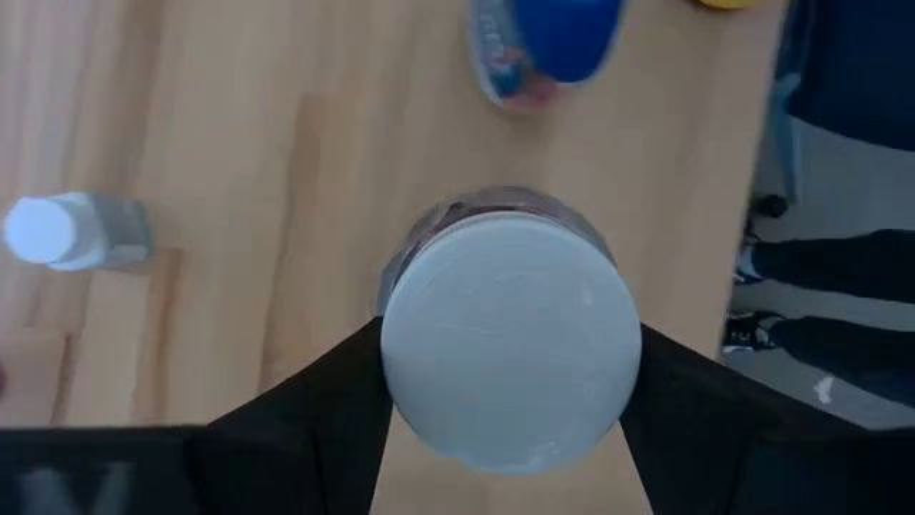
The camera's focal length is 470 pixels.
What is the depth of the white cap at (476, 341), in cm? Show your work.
Actual size ≈ 4.7 cm
Edge pixels: (384, 374), (626, 290)
Apparent size = √((626 − 384)² + (374 − 290)²) = 256 px
Distance = focal length × actual size / apparent size = 470 × 4.7 / 256 = 8.6 cm
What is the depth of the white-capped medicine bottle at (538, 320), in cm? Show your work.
Actual size ≈ 4.8 cm
Edge pixels: (384, 374), (628, 290)
Apparent size = √((628 − 384)² + (374 − 290)²) = 258 px
Distance = focal length × actual size / apparent size = 470 × 4.8 / 258 = 8.7 cm
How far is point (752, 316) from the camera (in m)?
1.206
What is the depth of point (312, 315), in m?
0.376
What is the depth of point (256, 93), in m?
0.363
